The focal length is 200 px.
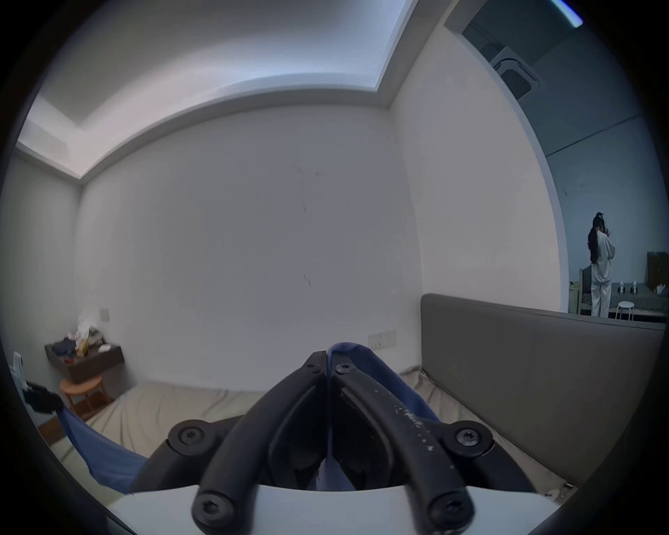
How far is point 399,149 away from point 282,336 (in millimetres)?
1394

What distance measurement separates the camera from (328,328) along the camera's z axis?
3.474ft

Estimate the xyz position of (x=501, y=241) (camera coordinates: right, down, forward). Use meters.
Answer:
(0.608, -0.095, 0.549)

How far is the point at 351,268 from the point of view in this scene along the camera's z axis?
1084 mm

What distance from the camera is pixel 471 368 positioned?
2.080 feet

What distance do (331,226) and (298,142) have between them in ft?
1.96

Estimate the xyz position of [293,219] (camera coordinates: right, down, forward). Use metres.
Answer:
(-0.226, -0.268, 1.058)

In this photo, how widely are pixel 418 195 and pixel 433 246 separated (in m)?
0.33

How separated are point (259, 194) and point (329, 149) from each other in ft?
1.67

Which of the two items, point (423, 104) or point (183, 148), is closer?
point (423, 104)

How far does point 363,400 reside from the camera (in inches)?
2.51

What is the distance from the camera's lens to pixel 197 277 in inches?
38.81

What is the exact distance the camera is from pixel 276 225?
104.7 centimetres

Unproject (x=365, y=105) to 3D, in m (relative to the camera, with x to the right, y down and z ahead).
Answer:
(0.230, -1.205, 1.133)

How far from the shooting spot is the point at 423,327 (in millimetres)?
1067

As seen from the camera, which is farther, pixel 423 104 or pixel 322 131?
pixel 322 131

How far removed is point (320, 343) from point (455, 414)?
79.3 cm

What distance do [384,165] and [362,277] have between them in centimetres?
72.7

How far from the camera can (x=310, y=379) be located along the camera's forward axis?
7.8 cm

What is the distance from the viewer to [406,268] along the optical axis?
112.2 cm
